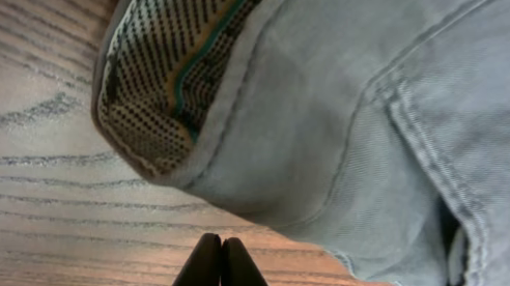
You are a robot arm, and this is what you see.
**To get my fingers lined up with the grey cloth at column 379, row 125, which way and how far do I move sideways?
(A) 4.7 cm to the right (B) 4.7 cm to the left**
A

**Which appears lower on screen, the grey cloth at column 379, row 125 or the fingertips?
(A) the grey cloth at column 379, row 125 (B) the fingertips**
B

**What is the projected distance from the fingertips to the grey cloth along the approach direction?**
2.0 cm

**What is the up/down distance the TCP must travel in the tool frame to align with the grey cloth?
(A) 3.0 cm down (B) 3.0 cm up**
B

